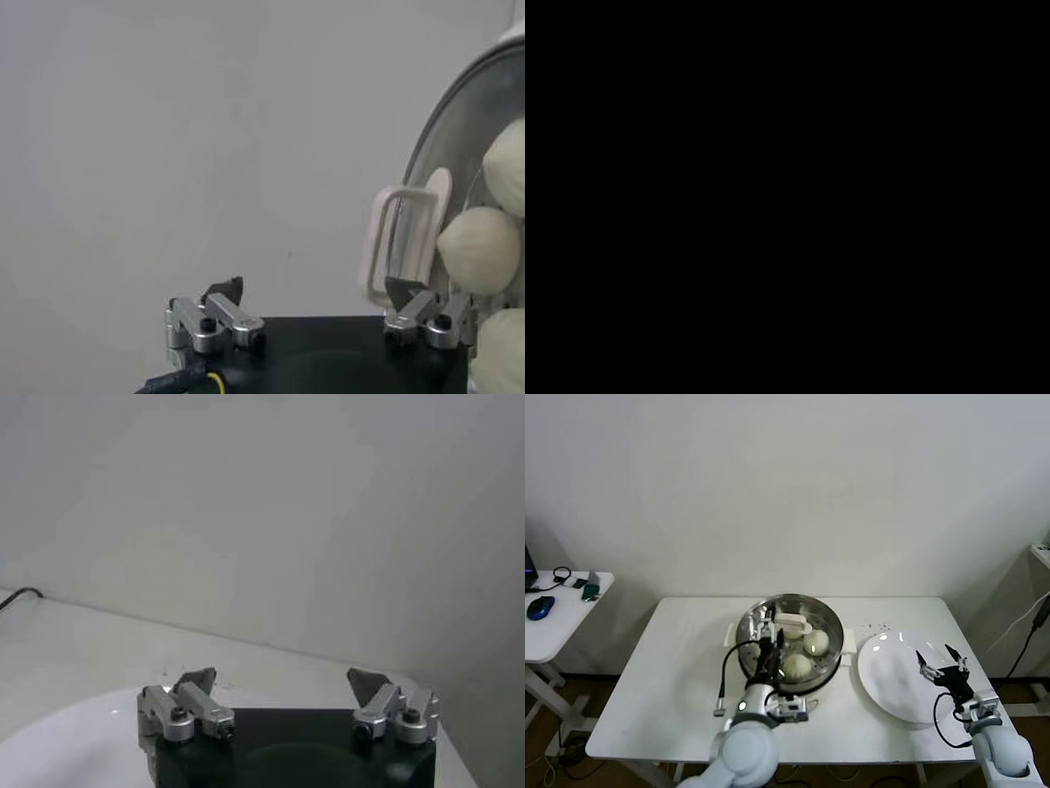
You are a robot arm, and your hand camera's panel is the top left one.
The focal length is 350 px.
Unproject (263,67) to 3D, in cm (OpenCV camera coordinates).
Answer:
(0.4, -21.6, 59.3)

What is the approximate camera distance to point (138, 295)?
60.2cm

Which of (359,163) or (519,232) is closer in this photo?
(519,232)

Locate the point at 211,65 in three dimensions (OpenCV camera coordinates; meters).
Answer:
(-0.082, -0.216, 0.593)

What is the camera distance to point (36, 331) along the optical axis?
23.75 inches

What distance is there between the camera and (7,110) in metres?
0.59

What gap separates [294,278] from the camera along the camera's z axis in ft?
1.95

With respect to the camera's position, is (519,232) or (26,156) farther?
(26,156)

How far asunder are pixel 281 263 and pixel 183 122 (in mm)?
284

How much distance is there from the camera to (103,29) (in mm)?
591

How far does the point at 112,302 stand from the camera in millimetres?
601

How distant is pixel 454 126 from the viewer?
1.023 ft

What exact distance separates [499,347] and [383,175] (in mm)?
388

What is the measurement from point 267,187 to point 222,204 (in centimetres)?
8.1

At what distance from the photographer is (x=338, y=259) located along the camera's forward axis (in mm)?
591

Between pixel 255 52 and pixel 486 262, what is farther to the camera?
pixel 255 52

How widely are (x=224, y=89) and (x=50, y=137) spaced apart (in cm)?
28.6

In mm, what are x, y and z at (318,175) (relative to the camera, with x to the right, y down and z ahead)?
(95, -35, 592)

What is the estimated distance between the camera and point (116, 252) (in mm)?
600

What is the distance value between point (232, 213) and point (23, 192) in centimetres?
33.2

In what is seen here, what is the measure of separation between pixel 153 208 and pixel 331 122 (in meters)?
0.33
